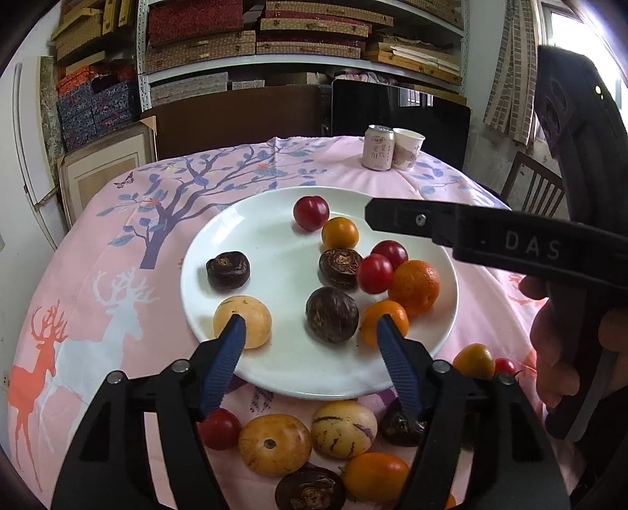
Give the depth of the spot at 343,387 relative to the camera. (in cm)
13.4 cm
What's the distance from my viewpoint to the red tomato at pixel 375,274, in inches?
7.1 in
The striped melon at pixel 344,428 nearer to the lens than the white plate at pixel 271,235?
yes
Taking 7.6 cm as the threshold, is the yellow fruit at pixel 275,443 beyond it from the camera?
yes
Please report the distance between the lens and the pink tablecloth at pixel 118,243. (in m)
0.265 m
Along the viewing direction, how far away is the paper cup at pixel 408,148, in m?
0.439 m
